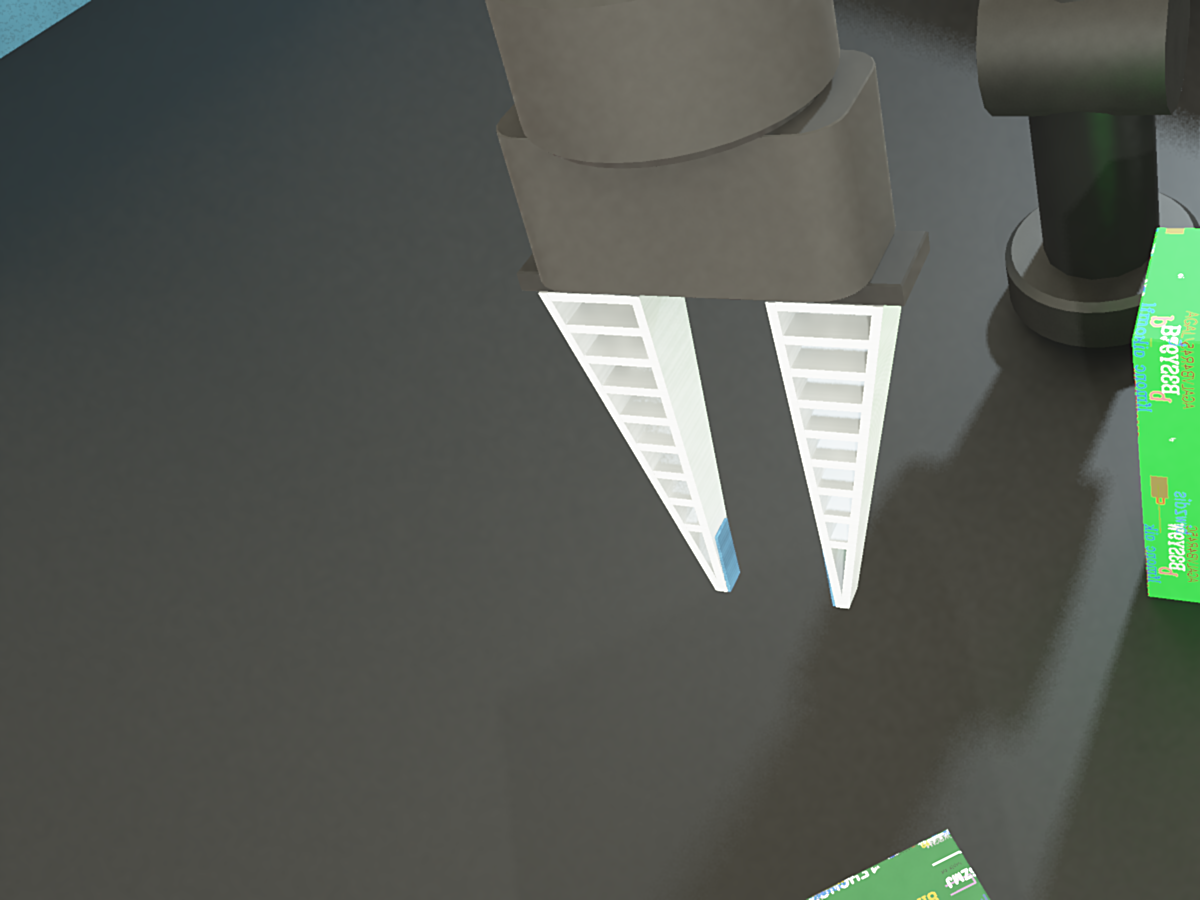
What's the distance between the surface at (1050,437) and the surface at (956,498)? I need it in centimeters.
6.3 cm
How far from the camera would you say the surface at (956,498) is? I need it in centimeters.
78.9 cm
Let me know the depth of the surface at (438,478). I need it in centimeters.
92.1 cm
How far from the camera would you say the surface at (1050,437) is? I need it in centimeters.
79.8 cm
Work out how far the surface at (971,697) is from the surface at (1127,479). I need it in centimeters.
15.1 cm
